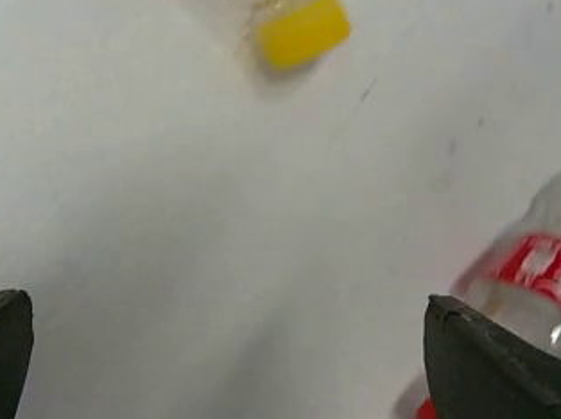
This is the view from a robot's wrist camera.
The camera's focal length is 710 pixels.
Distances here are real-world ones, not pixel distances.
**Question:** Judging from the image, how far is pixel (287, 169) from pixel (113, 113)?
**Answer:** Going straight from pixel (287, 169) to pixel (113, 113) covers 7.2 centimetres.

**Question:** Any idea how far pixel (24, 251) is from pixel (13, 249)?
**Answer:** Measured in 3D, the distance from pixel (24, 251) to pixel (13, 249) is 0.3 centimetres.

**Question:** closer one? pixel (215, 92) / pixel (24, 251)
**Answer:** In the depth comparison of pixel (215, 92) and pixel (24, 251), the closer one is pixel (24, 251).

**Question:** In this picture, how far from the camera is pixel (280, 262)?
**Answer:** Pixel (280, 262) appears at a camera distance of 27.6 centimetres.

**Question:** Please report the distance between the lens and pixel (287, 169).
**Answer:** The picture puts pixel (287, 169) at a depth of 27.9 centimetres.

**Question:** How far into the scene is pixel (178, 102), counting from the camera?
**Answer:** Measured from the camera, pixel (178, 102) is 25.7 centimetres away.

